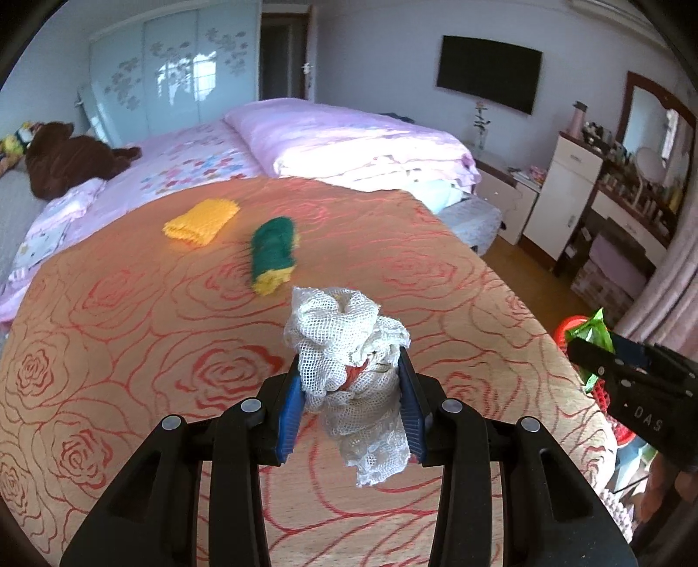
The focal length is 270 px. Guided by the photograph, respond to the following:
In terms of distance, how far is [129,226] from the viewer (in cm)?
28.4

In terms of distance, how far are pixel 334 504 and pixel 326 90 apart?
171.16 inches

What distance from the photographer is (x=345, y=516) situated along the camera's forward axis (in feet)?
0.345

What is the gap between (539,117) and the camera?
1200mm

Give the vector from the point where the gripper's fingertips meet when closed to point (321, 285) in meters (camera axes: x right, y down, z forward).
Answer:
(-0.023, -0.039, 0.096)

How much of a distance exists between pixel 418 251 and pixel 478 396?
16.2 centimetres

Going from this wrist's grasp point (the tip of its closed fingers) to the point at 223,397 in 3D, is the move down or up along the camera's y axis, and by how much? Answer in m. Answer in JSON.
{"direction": "down", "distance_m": 0.032}

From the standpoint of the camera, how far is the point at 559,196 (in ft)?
3.543

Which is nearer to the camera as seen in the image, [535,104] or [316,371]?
[316,371]

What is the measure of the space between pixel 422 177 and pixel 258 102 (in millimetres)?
1668

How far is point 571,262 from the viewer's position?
1234mm

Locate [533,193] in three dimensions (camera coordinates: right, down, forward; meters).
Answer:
(1.066, -0.563, 1.215)

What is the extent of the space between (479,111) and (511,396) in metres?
1.961

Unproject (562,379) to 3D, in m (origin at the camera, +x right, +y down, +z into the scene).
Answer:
(0.186, 0.077, 0.171)

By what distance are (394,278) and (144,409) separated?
9.01 inches

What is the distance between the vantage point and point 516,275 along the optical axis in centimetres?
124.7

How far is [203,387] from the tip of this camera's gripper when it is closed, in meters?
0.101

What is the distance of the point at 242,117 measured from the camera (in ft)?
3.620

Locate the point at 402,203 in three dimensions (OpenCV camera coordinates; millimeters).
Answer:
(75, -123, 359)

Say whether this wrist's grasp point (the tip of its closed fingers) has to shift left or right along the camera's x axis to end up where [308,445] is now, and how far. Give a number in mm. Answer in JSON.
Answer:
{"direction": "left", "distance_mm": 23}

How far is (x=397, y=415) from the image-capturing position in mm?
96

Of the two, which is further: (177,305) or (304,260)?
(304,260)

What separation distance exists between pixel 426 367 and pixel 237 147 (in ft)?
3.901

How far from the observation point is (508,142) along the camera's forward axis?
4.955 feet

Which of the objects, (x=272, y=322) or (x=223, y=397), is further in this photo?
(x=272, y=322)

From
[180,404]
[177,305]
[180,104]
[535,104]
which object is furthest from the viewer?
[180,104]

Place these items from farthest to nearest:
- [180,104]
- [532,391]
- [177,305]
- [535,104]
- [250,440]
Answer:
[180,104], [535,104], [177,305], [532,391], [250,440]
